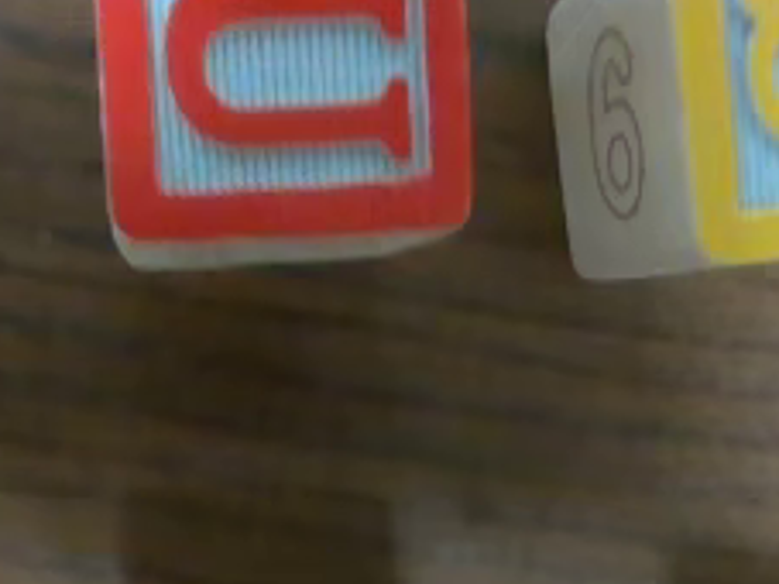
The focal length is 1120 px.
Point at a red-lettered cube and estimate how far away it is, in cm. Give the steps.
Position in the image: (279, 5)
Edge pixels: (101, 70), (464, 50)
Apparent size = sqrt((464 - 101)**2 + (70 - 50)**2) = 364 px
True size ~ 3.0 cm
Depth = focal length * true size / apparent size = 1120 * 3.0 / 364 = 9.2 cm
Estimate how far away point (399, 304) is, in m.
0.12
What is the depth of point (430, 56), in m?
0.09
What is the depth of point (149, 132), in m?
0.09
